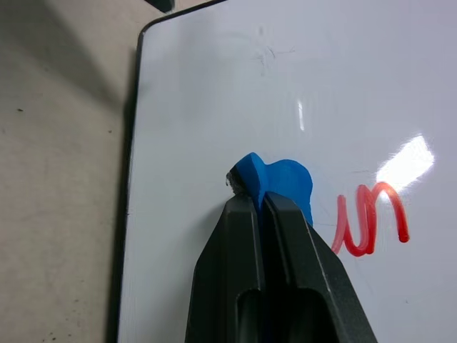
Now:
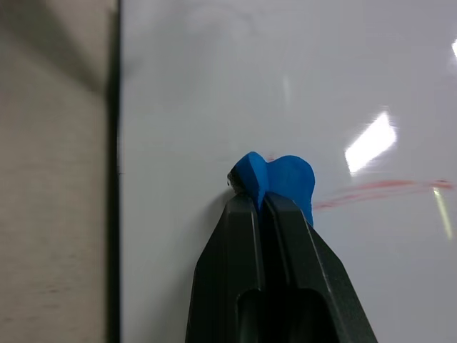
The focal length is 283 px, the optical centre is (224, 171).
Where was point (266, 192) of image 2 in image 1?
on the gripper
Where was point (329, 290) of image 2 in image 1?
on the gripper
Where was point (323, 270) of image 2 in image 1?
on the gripper
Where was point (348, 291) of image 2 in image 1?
on the gripper
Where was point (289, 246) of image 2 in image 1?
on the gripper
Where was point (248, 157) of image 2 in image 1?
on the gripper
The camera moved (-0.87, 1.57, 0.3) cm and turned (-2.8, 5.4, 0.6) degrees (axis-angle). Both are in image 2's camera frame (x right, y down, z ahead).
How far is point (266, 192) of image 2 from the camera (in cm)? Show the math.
In image 1: it moves with the camera, so can't triangulate
Depth by eye ~ 9.4 cm
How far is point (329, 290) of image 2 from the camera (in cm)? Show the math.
In image 1: it moves with the camera, so can't triangulate
Depth by eye ~ 5.8 cm
